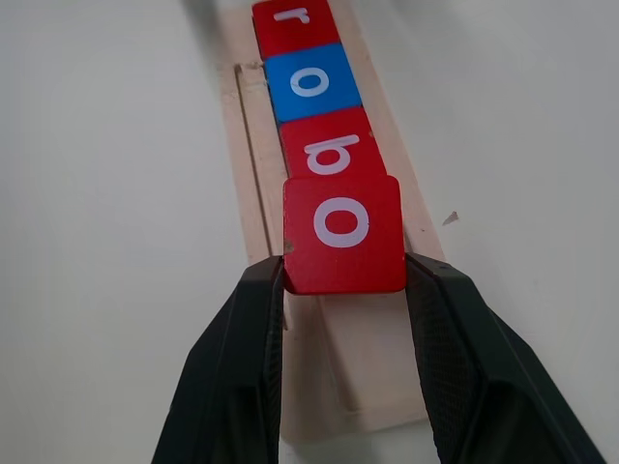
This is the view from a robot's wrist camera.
### From the spot at pixel (469, 267), how far is the spot at pixel (368, 397)?
Options: 0.013 meters | 0.053 meters | 0.026 meters | 0.006 meters
0.053 meters

### How far is the spot at pixel (461, 300) from where the picture was taken?
Options: 0.071 meters | 0.037 meters | 0.262 meters | 0.137 meters
0.071 meters

### Judging from the image, how far is the spot at pixel (299, 43) from the spot at pixel (322, 306)?
Options: 0.050 meters | 0.401 meters | 0.101 meters | 0.201 meters
0.101 meters

